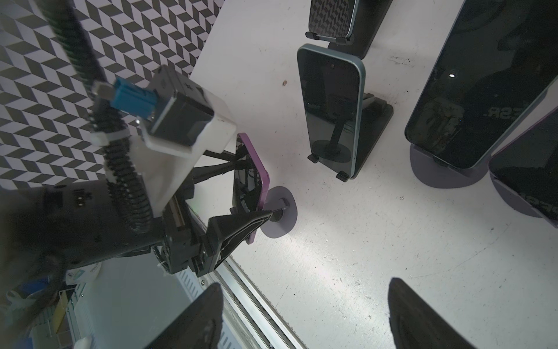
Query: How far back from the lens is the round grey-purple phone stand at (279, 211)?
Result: 0.336 m
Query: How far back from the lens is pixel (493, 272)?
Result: 0.209 m
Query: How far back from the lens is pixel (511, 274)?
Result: 0.202 m
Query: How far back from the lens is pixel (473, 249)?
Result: 0.220 m
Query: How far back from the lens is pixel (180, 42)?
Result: 0.507 m
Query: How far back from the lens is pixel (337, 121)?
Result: 0.209 m
